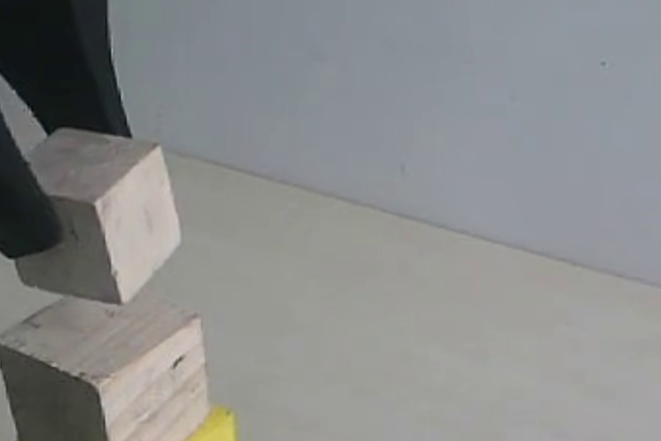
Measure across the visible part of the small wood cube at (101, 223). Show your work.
True size ~ 5.2 cm
Opposite edges: (92, 300), (113, 137)
Apparent size = sqrt((113 - 92)**2 + (300 - 137)**2) = 164 px
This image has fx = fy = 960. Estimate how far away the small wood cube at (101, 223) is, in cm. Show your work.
Distance from the camera = focal length * true size / apparent size = 960 * 5.2 / 164 = 30.4 cm
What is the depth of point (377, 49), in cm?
74.6
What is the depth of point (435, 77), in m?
0.74
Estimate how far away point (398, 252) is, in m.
0.76
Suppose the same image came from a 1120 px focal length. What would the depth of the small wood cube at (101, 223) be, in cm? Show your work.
Distance from the camera = focal length * true size / apparent size = 1120 * 5.2 / 164 = 35.5 cm
